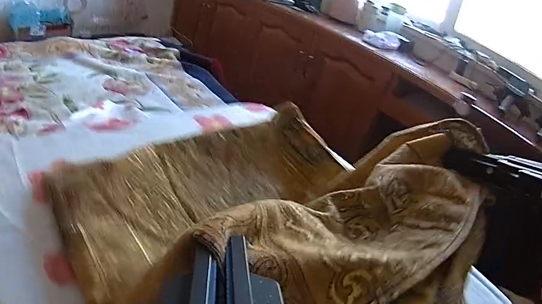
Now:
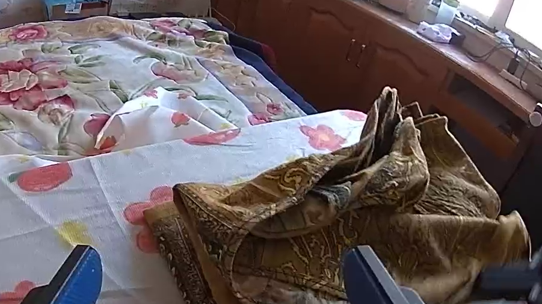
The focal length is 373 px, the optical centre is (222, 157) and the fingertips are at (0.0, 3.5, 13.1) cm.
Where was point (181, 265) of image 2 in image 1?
[59, 211]
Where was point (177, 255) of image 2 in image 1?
[57, 204]
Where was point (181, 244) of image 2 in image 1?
[62, 197]
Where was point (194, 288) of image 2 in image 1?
[65, 227]
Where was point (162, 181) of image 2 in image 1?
[61, 155]
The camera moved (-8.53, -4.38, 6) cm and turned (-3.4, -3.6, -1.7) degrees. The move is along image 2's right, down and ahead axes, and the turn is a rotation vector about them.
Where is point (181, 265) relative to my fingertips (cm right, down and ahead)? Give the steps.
Match in image 1: (59, 211)
Lens distortion: too large to triangulate
Estimated depth ≈ 21.3 cm
Right of the camera ≈ -2.4 cm
Down from the camera ≈ 6.4 cm
Offset = (right, down, depth) - fingertips = (-2.4, 6.4, 21.3) - (0.0, 3.5, 13.1) = (-2.4, 2.9, 8.2) cm
Between the fingers? no
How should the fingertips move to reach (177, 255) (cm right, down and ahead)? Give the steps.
Match in image 1: (57, 204)
Lens distortion: too large to triangulate
Estimated depth ≈ 21.8 cm
Right of the camera ≈ -2.7 cm
Down from the camera ≈ 5.9 cm
Offset = (right, down, depth) - fingertips = (-2.7, 5.9, 21.8) - (0.0, 3.5, 13.1) = (-2.7, 2.4, 8.7) cm
Between the fingers? no
